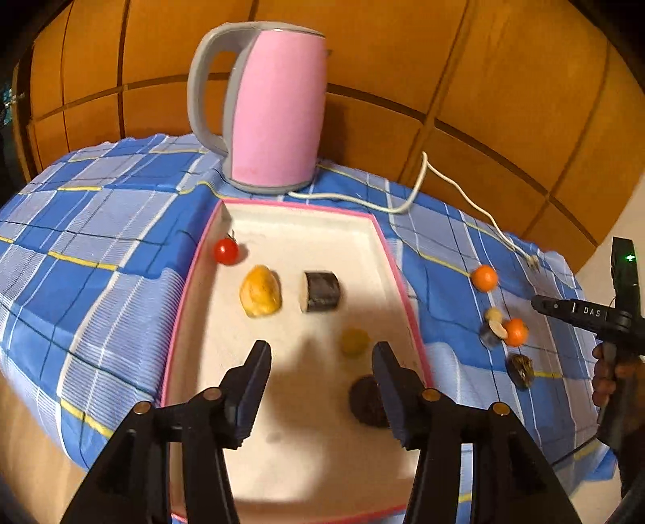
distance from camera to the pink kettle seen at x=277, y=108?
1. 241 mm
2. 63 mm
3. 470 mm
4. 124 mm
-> 1
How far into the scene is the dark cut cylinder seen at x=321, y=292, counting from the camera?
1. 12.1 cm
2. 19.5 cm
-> 2
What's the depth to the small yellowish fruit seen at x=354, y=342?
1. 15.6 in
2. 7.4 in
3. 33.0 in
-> 2
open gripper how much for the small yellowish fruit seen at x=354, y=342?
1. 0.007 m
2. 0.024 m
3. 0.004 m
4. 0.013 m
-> 2
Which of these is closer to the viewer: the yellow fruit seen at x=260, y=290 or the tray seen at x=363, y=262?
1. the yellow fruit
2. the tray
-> 1
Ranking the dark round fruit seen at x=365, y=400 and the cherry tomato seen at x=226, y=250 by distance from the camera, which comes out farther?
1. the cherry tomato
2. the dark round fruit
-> 1
